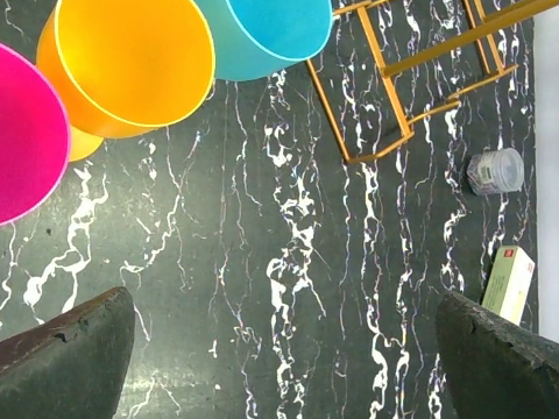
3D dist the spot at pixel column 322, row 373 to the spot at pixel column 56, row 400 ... 453 mm.
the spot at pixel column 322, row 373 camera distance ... 521 mm.
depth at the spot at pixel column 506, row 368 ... 97 mm.
